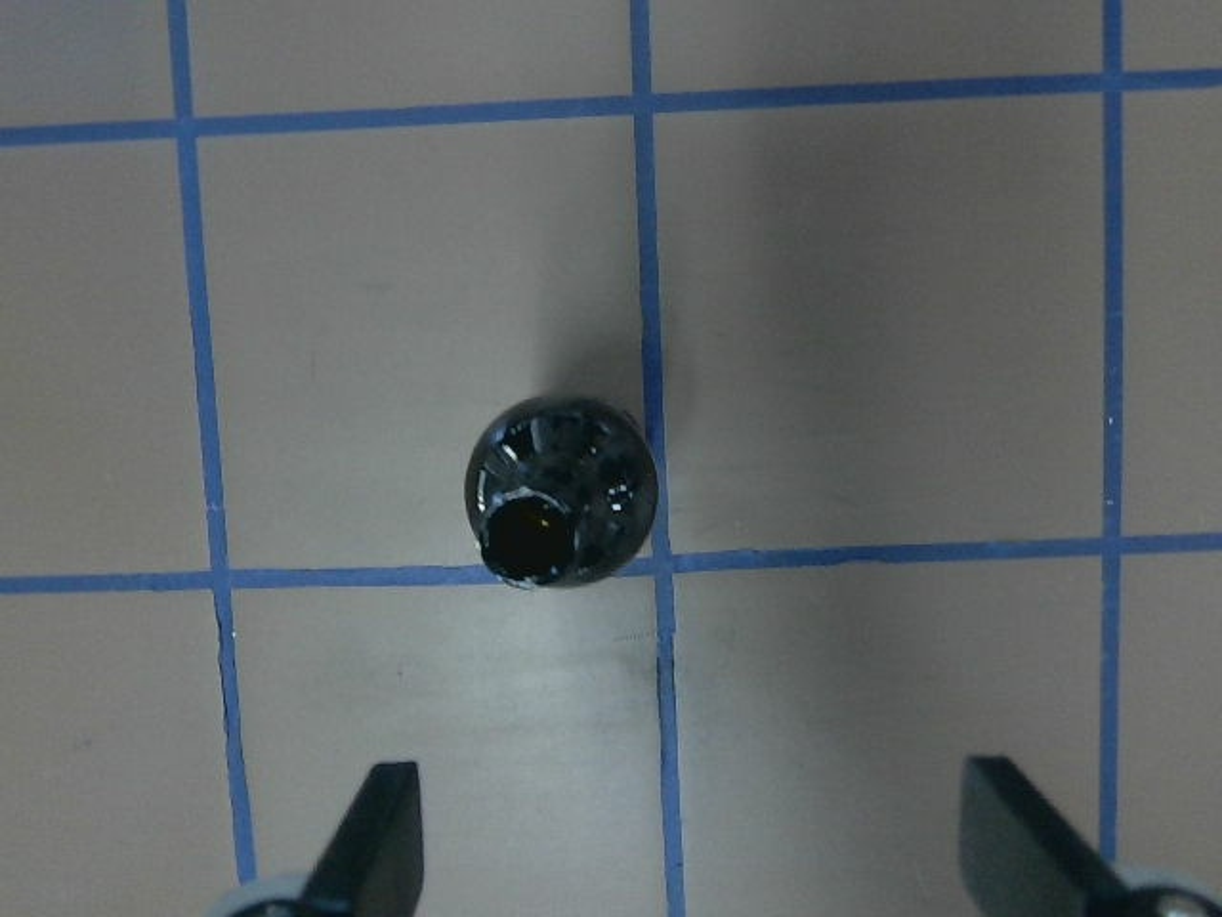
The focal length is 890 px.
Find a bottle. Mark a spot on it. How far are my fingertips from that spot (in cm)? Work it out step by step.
Where the fingertips would meet: pixel (684, 779), depth ≈ 16.0 cm
Bottle: pixel (562, 476), depth ≈ 26.8 cm
Ahead = object depth − fingertip depth = 26.8 − 16.0 = 10.8 cm
Right of the fingertips ≈ -2.9 cm
Down from the fingertips ≈ -5.3 cm
Straight-line distance = √(ahead² + right² + down²) = √(10.8² + (-2.9)² + (-5.3)²) = 12.4 cm
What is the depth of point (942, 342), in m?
0.462
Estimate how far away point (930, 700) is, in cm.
48.1
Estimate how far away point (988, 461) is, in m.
0.468
